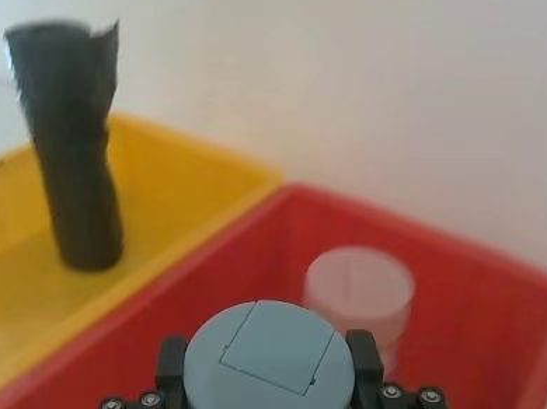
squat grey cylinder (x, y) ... <267, 404>
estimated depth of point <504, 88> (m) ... 0.331
